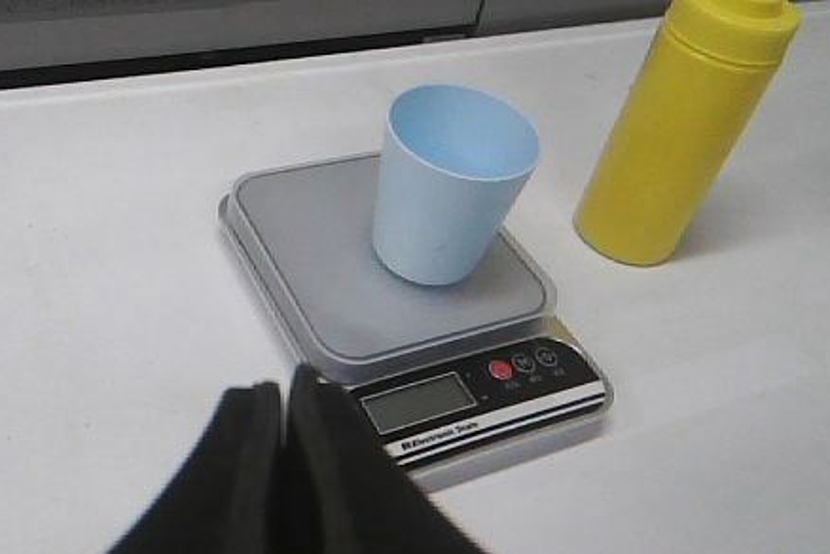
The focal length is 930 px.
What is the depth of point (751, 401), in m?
0.50
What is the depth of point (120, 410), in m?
0.44
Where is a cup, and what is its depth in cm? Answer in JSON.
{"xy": [459, 150], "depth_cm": 48.0}
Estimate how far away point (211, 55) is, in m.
0.68
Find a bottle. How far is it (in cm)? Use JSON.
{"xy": [728, 27], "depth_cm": 46.6}
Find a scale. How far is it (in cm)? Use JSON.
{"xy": [472, 382], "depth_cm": 45.7}
